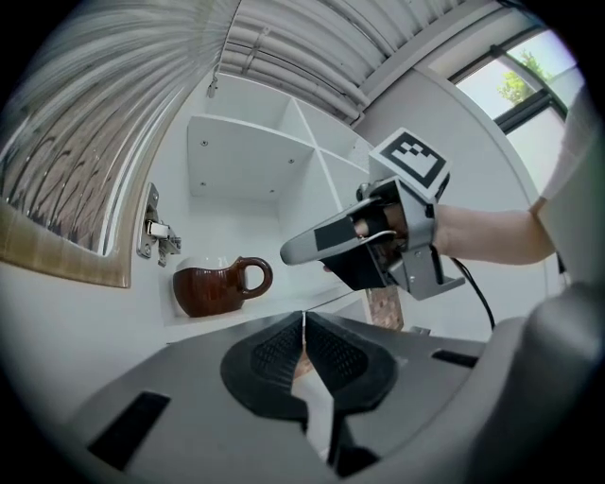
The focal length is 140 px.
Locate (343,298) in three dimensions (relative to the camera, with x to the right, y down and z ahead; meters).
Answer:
(0.063, 0.087, 0.203)

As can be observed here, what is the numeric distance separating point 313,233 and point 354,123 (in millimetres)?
1576

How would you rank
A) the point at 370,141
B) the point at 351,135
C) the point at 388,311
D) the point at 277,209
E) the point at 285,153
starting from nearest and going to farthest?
the point at 285,153, the point at 277,209, the point at 351,135, the point at 388,311, the point at 370,141

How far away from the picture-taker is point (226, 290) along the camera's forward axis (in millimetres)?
149

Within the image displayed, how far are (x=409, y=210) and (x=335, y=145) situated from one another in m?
0.732

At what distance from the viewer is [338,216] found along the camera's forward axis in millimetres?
118

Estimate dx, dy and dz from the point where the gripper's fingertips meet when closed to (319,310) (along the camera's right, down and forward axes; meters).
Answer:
(0.014, 0.037, 0.063)

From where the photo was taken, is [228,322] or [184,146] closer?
[228,322]

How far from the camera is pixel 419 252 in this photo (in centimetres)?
10.6

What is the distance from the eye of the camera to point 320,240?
124 millimetres

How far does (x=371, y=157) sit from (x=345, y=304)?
7.68 inches

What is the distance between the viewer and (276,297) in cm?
38.9

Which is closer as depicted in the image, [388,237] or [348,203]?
[388,237]

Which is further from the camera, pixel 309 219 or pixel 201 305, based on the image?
pixel 309 219

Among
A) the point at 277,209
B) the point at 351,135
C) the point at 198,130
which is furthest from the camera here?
the point at 351,135

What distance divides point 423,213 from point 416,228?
0.014 meters

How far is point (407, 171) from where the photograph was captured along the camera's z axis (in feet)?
0.318

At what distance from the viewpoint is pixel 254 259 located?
0.581 feet

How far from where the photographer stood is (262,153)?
29.0 centimetres

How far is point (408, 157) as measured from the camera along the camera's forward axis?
98 mm

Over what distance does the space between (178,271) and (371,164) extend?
0.241 meters

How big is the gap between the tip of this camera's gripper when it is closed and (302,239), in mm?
60

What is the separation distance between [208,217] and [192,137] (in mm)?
214

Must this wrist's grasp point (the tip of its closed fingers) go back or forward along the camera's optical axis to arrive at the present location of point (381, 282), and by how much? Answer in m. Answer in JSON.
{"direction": "forward", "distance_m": 0.035}

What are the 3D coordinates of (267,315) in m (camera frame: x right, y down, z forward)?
(-0.036, 0.079, 0.139)

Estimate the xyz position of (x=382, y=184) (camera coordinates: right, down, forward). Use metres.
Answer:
(0.068, -0.047, 0.107)

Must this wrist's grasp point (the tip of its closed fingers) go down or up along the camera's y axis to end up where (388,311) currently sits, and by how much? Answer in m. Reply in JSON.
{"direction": "down", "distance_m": 0.391}
